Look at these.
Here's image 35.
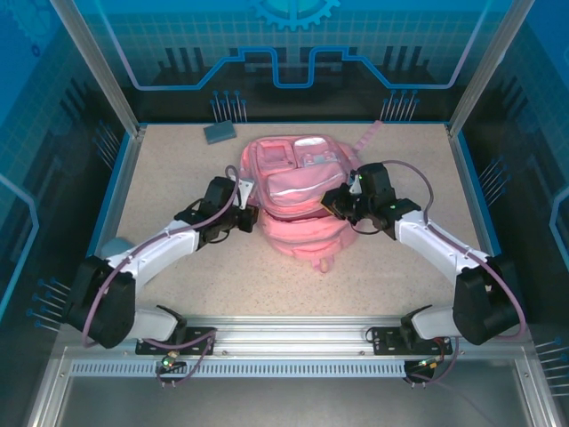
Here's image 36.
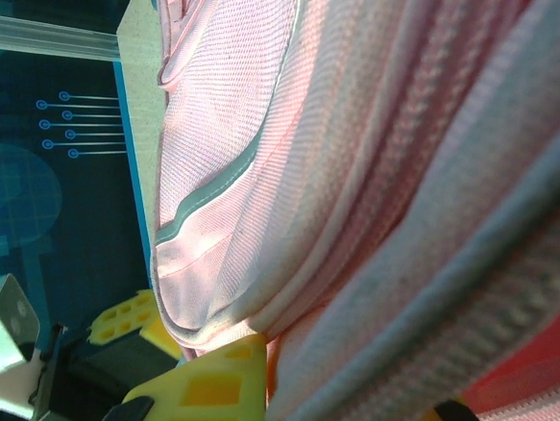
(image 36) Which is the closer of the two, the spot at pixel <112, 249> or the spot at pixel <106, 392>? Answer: the spot at pixel <106, 392>
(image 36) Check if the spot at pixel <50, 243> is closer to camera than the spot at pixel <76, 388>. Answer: no
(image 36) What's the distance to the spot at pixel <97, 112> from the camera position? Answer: ~74.2 centimetres
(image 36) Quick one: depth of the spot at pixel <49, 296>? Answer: ~65.9 centimetres
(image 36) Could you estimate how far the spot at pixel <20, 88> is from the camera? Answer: ~67.1 centimetres
